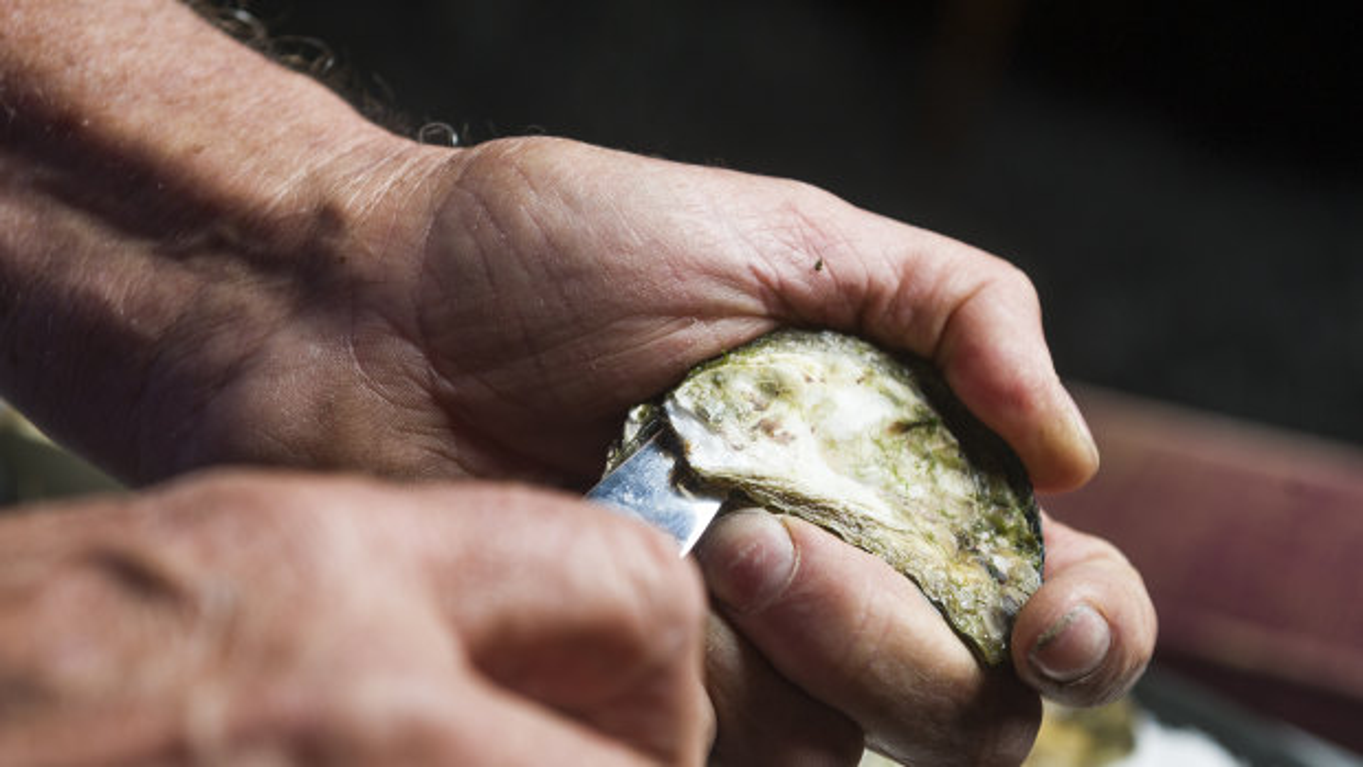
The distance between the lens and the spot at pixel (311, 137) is 0.36 m.
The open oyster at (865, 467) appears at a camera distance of 0.31 m.
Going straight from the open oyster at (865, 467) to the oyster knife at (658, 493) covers 0.04 m.
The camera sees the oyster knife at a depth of 0.30 m.
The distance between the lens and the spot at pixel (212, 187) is 0.36 m.
